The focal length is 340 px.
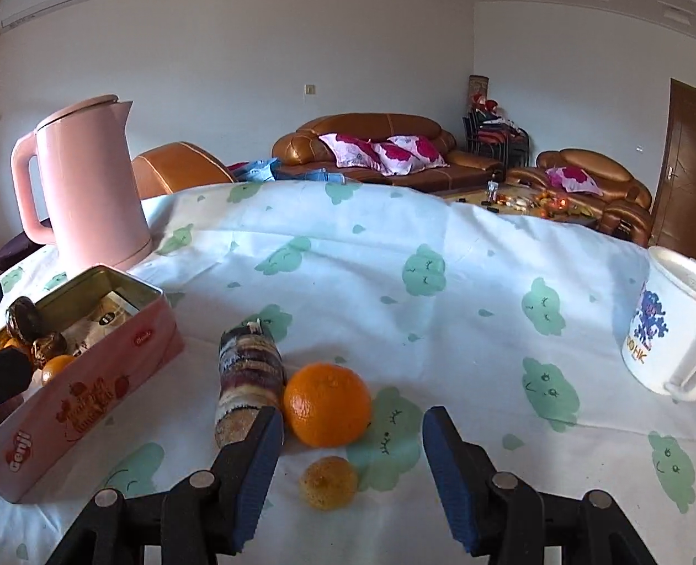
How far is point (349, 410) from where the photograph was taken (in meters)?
0.155

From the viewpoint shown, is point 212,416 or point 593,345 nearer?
point 212,416

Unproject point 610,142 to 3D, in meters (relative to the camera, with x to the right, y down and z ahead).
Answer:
(2.872, -1.683, 2.692)

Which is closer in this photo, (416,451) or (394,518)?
(394,518)

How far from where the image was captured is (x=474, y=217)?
13.39 inches

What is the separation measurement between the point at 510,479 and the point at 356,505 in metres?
0.096

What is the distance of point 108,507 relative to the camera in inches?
1.97

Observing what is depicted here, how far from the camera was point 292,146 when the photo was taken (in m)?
2.416

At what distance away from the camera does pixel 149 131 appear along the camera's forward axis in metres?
1.939

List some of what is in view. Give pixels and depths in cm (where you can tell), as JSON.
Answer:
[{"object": "white mug", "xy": [678, 327]}, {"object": "small yellowish fruit", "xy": [329, 483], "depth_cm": 12.9}, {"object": "table", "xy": [402, 288], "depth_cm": 30.4}, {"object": "pink kettle", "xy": [88, 184], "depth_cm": 29.9}, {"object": "big orange", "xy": [328, 412], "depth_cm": 15.3}, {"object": "open pink tin", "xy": [88, 388], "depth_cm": 16.1}]

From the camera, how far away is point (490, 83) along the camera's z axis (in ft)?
11.780

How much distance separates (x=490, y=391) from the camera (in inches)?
7.65

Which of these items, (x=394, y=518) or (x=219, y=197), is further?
(x=219, y=197)

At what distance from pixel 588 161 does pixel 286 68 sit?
9.899 ft

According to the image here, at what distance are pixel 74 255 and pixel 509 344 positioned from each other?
48.4 centimetres

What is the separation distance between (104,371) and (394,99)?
11.952 ft

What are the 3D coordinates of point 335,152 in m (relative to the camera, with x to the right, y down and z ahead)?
(-0.093, -0.965, 2.369)

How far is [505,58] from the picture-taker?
129.27 inches
